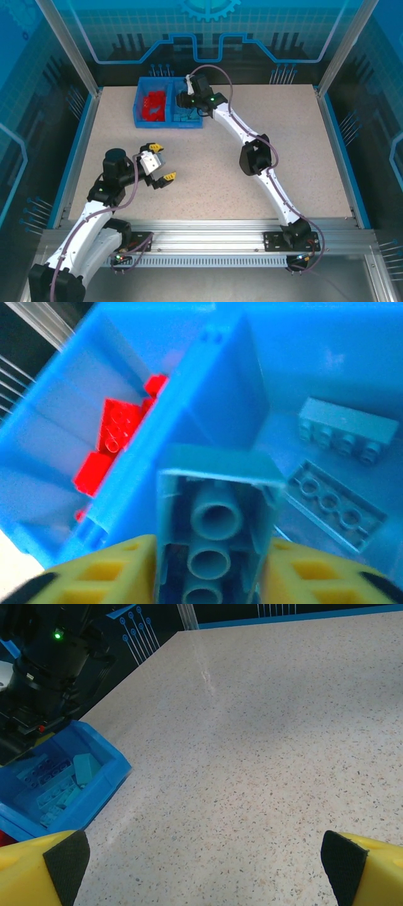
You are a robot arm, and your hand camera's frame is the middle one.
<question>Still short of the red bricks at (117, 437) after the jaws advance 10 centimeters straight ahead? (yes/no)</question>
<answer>Yes</answer>
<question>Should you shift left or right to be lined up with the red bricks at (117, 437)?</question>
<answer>left</answer>
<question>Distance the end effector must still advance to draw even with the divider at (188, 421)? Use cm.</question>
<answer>7</answer>
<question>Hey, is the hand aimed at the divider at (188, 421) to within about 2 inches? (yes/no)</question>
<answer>Yes</answer>
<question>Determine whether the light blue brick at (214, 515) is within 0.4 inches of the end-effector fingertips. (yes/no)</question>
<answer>No</answer>
